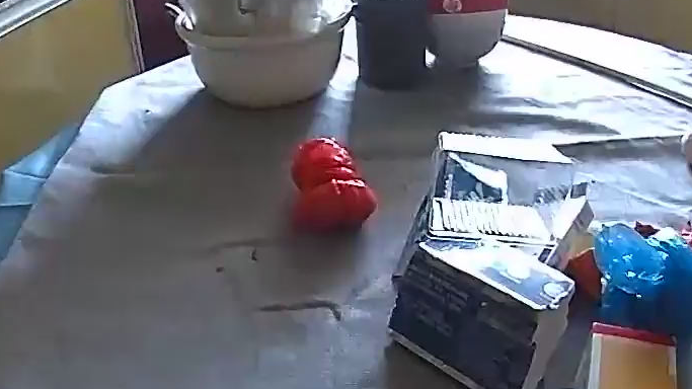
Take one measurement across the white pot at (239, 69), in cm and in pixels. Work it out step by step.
True size: about 14.8 cm
Edges: (193, 63), (340, 56)
Size in pixels = sqrt((340 - 193)^2 + (63 - 56)^2) = 147 px
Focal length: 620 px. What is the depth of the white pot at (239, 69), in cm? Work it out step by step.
Distance from the camera = focal length * true size / size in pixels = 620 * 14.8 / 147 = 62.4 cm
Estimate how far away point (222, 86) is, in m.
0.62
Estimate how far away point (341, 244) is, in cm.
42.9
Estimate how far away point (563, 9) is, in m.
1.48
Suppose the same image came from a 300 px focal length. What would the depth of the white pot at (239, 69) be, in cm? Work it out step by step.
Distance from the camera = focal length * true size / size in pixels = 300 * 14.8 / 147 = 30.2 cm
